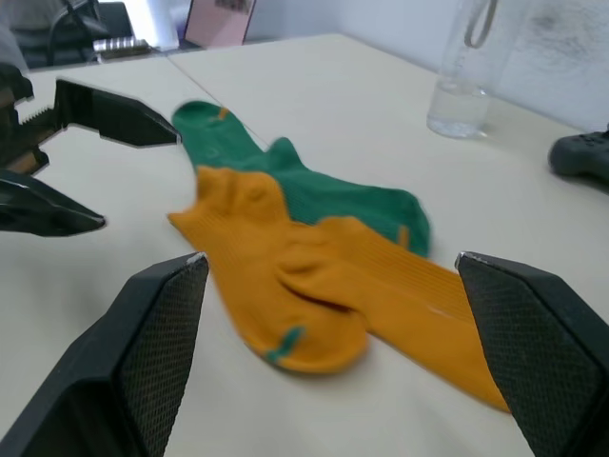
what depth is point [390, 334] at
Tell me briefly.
Depth: 232 mm.

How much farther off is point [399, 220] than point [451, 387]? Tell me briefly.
The gap is 95 mm.

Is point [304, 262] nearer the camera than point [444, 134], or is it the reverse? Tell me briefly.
Point [304, 262] is closer to the camera.

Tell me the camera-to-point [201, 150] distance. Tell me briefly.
Maybe 388 mm.

